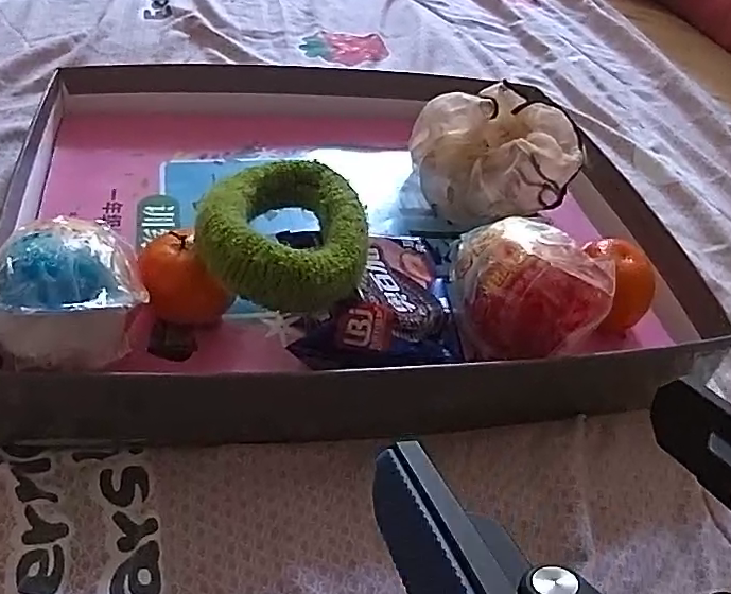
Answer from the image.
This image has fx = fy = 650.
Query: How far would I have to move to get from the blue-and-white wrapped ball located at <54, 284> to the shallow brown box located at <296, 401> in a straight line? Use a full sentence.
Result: A string stretched from the blue-and-white wrapped ball located at <54, 284> to the shallow brown box located at <296, 401> would measure 3.2 inches.
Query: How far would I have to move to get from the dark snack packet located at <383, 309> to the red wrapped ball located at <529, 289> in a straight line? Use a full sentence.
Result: A string stretched from the dark snack packet located at <383, 309> to the red wrapped ball located at <529, 289> would measure 2.0 inches.
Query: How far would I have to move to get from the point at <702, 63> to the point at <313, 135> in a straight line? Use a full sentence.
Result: A string stretched from the point at <702, 63> to the point at <313, 135> would measure 22.4 inches.
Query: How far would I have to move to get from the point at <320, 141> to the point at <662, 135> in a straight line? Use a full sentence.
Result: A string stretched from the point at <320, 141> to the point at <662, 135> would measure 11.7 inches.
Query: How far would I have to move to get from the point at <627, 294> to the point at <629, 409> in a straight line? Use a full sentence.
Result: A string stretched from the point at <627, 294> to the point at <629, 409> would measure 1.8 inches.
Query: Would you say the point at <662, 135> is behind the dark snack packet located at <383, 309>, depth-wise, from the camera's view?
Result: yep
